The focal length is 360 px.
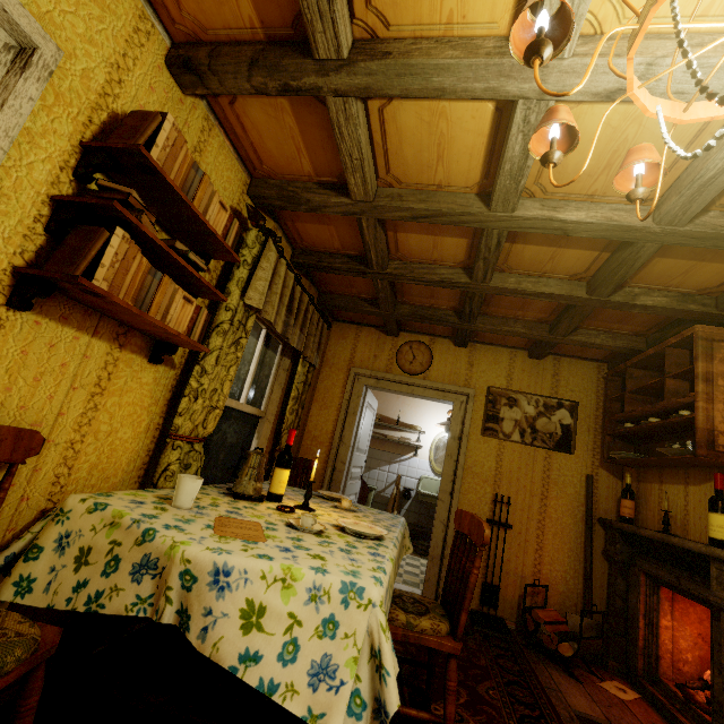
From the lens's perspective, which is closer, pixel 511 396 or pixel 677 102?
pixel 677 102

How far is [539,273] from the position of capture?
9.23 feet

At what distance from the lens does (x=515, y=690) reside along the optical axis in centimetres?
245

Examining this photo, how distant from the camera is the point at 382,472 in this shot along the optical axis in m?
6.74

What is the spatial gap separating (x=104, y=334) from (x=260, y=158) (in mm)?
1449

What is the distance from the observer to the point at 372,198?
2.27 metres

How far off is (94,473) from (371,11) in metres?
2.31

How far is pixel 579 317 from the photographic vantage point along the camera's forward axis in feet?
10.2

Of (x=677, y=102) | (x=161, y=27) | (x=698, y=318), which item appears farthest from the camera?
(x=698, y=318)

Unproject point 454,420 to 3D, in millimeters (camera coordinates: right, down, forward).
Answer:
(1072, 678, 4211)

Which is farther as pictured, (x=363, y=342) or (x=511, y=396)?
(x=363, y=342)

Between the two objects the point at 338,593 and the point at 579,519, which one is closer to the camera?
the point at 338,593

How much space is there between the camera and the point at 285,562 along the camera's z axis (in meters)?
1.24

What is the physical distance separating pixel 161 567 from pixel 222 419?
65.4 inches

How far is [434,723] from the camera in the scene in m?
1.57

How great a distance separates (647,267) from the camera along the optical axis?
2471 millimetres

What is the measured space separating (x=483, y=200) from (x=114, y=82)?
6.16ft

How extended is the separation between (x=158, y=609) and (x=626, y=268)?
118 inches

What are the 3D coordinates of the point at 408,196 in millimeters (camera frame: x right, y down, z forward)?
(293, -1034, 2258)

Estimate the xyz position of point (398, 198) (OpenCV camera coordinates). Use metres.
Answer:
(0.23, -1.02, 2.27)

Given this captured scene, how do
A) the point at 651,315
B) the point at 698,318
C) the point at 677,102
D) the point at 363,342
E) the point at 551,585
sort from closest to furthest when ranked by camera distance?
1. the point at 677,102
2. the point at 698,318
3. the point at 651,315
4. the point at 551,585
5. the point at 363,342

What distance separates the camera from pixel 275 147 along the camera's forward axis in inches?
86.4

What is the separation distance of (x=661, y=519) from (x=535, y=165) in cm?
312
